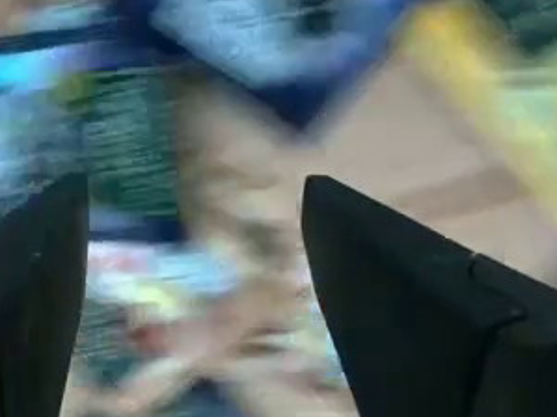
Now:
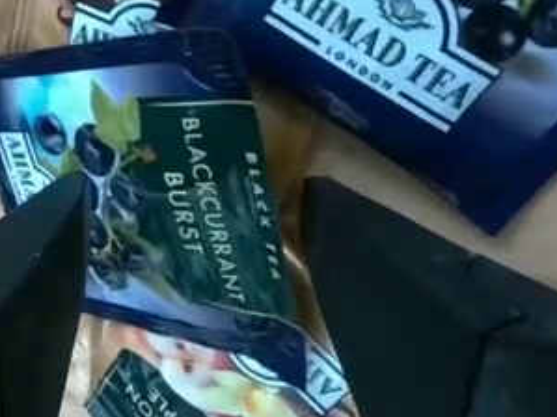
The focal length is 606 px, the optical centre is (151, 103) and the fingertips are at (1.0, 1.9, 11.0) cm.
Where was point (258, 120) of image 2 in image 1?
[167, 86]
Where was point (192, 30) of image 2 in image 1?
[133, 19]
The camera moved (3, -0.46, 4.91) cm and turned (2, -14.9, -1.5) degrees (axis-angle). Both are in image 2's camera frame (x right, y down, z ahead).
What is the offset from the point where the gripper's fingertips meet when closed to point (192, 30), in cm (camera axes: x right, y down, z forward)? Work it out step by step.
Same point in image 1: (133, 19)
Lens distortion: small
Without the rotation = (133, 19) rotated by (-2, 14.9, 1.5) degrees = (295, 40)
Disparity in x = 295 - 192 = 103 px
Pixels from centre = 295 - 151 = 144 px
Depth = (focal length * move right - pixels from centre * move ahead) / disparity = (606 * 3 - 144 * 4.91) / 103 = (1818 - 707.04) / 103 = 1110.96 / 103 = 10.8 cm
Right of the camera = (x - centre x) * depth / focal length = (192 - 151) * 10.8 / 606 = 0.7 cm
Down from the camera = (y - centre y) * depth / focal length = (30 - 103) * 10.8 / 606 = -1.3 cm
Offset = (right, down, depth) - fingertips = (0.7, -1.3, 10.8) - (1.0, 1.9, 11.0) = (-0.3, -3.2, -0.2) cm
Between the fingers? no
